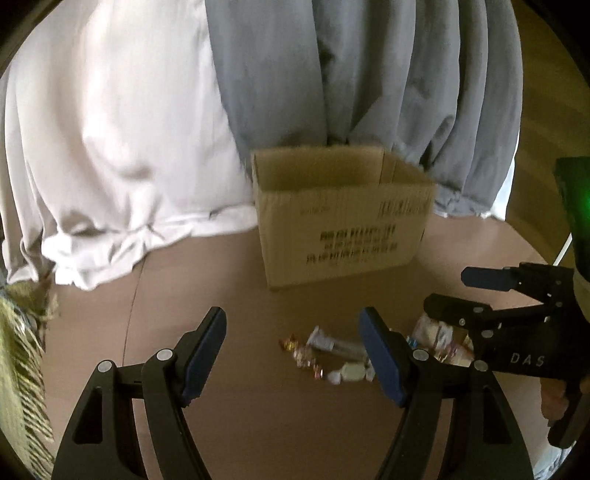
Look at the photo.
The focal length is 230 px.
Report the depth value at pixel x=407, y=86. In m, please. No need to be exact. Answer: Depth: 0.33 m.
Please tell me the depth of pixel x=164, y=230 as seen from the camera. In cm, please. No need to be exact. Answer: Estimated at 41 cm.
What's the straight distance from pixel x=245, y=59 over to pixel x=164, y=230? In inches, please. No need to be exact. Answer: Best guess: 14 in.
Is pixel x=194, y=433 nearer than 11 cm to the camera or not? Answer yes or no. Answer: no
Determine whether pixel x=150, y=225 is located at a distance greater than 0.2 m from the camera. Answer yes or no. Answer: yes
